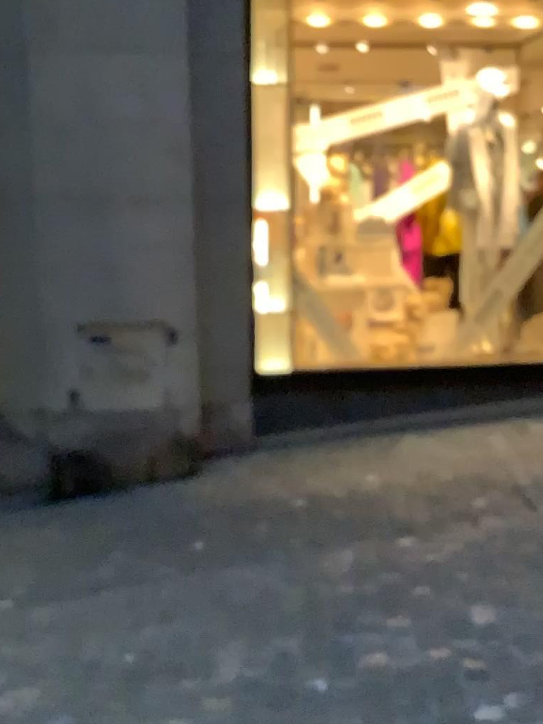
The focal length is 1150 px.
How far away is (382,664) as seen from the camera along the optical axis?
12.2 ft

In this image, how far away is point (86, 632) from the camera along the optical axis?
173 inches

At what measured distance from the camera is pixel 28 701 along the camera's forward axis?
12.2ft

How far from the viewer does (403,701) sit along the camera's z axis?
338 cm

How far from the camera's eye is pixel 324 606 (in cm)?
440

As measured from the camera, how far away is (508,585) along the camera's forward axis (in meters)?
4.37
